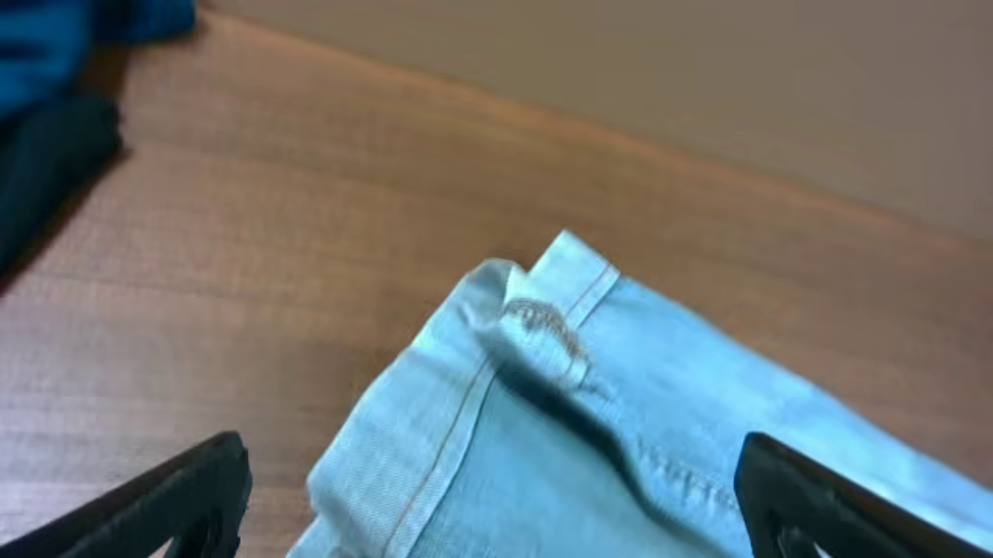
(1) Quick one: fingertip distance to the denim near (539, 439) (inches)? Round it.
Solution: 4 inches
